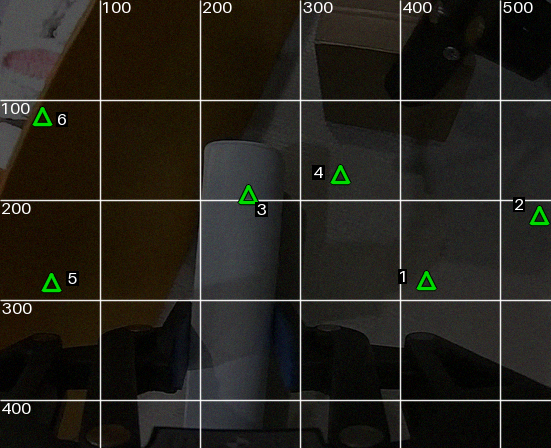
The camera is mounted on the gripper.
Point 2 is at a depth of 18.2 cm.
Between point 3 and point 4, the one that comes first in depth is point 3.
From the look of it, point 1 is 19.0 cm from the camera.
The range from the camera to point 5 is 12.6 cm.
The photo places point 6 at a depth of 10.1 cm.
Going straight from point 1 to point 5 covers 15.5 cm.
